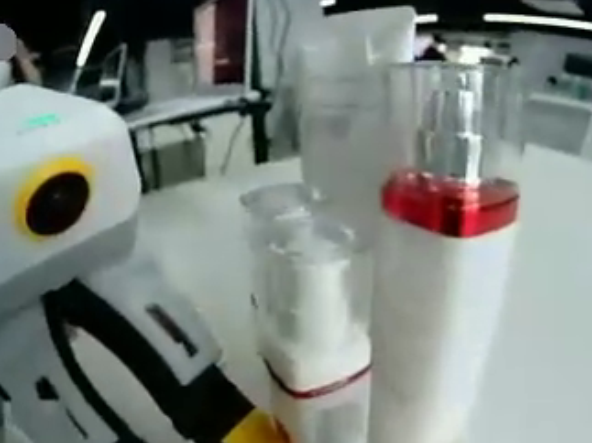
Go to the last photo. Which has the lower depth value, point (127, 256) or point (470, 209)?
point (470, 209)
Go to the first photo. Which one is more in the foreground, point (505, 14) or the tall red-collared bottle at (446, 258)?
tall red-collared bottle at (446, 258)
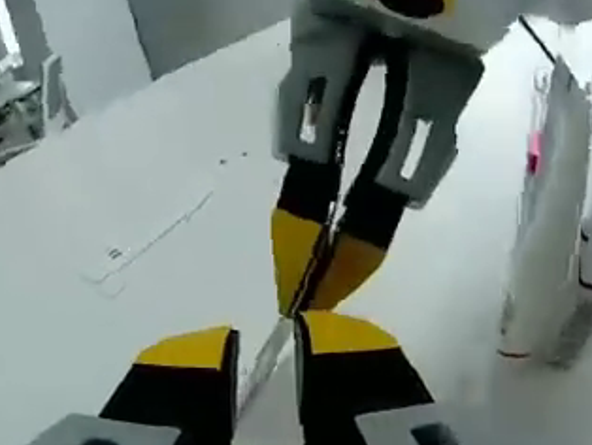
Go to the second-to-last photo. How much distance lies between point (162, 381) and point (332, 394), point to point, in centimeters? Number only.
6.6
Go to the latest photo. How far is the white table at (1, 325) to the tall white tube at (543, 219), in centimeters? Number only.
45.8
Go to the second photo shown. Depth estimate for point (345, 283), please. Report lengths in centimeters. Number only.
16.0
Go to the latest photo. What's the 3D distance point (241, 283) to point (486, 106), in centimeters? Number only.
41.6
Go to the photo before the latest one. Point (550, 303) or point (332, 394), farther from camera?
point (550, 303)
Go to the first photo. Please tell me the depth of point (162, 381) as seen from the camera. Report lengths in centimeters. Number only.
12.8
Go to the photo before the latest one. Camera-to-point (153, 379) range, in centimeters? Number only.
12.9
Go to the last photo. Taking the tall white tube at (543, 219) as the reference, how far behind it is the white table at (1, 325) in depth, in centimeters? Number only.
17.7
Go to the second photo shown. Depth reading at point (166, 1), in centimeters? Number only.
289.4
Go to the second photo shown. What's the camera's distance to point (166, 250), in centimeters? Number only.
40.2
